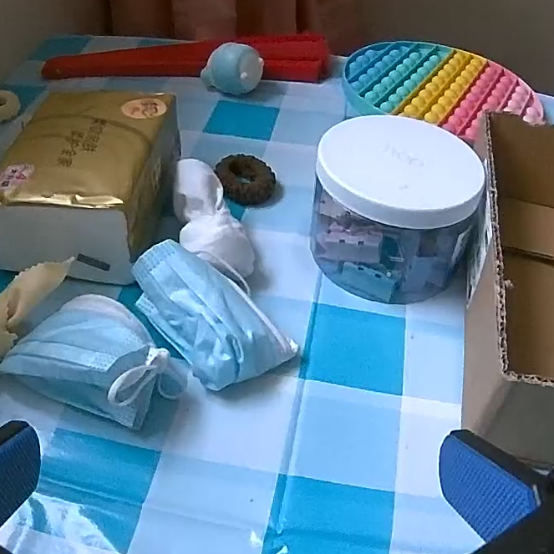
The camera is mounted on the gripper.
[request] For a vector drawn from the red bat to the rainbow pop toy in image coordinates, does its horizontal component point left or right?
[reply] right
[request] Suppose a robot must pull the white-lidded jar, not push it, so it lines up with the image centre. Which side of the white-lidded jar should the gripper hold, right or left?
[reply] left
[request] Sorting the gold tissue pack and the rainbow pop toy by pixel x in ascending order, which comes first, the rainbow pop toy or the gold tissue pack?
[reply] the gold tissue pack
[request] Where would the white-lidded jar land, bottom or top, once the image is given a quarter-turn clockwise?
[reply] bottom
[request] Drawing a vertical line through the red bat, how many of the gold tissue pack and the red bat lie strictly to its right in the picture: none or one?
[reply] none
